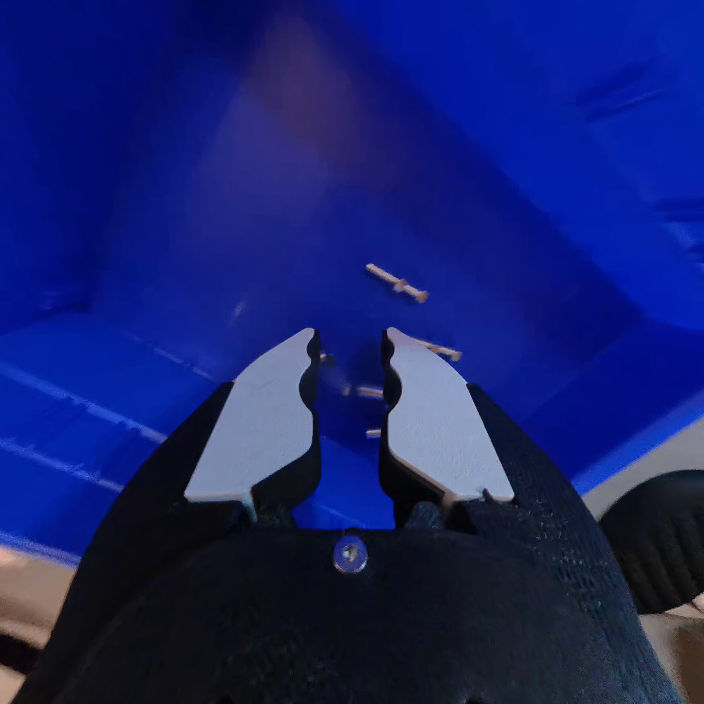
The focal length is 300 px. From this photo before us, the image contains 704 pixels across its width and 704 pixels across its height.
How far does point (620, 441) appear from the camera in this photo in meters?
0.152

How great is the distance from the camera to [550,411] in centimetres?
18.9

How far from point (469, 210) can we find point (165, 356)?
18.5 cm

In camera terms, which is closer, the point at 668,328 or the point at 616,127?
the point at 616,127

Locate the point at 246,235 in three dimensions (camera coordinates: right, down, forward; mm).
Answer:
(-53, -58, 147)

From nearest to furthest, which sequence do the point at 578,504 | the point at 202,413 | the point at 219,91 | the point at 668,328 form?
1. the point at 578,504
2. the point at 202,413
3. the point at 219,91
4. the point at 668,328

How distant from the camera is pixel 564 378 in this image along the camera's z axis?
0.614 ft

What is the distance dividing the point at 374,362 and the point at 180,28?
0.550ft

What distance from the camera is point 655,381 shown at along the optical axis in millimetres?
152

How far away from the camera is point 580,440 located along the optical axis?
16.7cm

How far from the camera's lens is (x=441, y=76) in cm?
11.1

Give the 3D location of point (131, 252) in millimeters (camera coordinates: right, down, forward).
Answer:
(-112, -50, 150)

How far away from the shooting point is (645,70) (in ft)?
0.224

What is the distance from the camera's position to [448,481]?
6.5 cm

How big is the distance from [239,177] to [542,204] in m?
0.143

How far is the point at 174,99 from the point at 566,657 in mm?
198

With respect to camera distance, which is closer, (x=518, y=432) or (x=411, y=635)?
(x=411, y=635)
